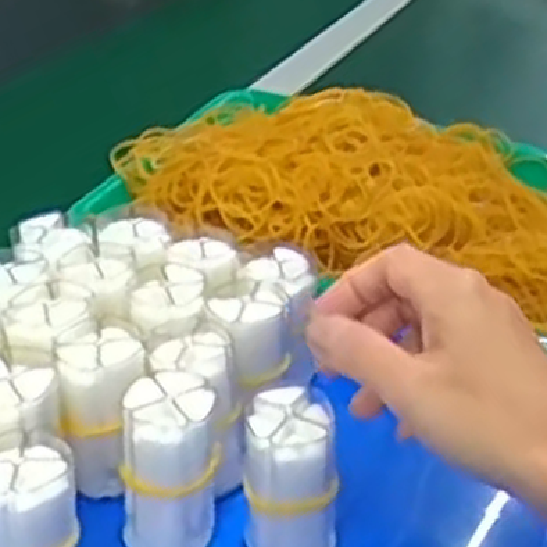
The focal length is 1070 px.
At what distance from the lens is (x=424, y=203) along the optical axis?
0.616 m

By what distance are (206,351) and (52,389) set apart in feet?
0.211

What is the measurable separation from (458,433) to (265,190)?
0.273 m

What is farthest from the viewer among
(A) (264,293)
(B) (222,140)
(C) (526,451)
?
(B) (222,140)

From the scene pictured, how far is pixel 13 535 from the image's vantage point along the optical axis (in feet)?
1.295

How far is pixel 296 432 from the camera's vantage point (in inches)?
16.73

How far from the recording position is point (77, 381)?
0.451 metres

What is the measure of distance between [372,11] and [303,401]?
1.049 meters

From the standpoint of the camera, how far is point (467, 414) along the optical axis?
372mm

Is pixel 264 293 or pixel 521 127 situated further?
pixel 521 127

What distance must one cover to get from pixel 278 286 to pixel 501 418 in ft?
0.549

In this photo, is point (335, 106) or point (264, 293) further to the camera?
point (335, 106)

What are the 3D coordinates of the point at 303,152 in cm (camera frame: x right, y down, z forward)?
(1.8, -7.4, 64.8)

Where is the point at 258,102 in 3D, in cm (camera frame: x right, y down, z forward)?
(-1.1, -12.9, 79.8)

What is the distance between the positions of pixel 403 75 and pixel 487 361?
3.546 feet

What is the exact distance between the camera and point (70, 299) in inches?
19.31

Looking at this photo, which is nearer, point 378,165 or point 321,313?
point 321,313

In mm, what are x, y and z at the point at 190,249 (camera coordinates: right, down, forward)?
(-40, -12, 530)

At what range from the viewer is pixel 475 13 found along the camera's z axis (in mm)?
1262

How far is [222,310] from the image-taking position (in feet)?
1.583

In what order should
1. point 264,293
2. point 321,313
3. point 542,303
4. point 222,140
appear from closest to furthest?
point 321,313 < point 264,293 < point 542,303 < point 222,140

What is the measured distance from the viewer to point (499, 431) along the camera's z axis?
36.5cm
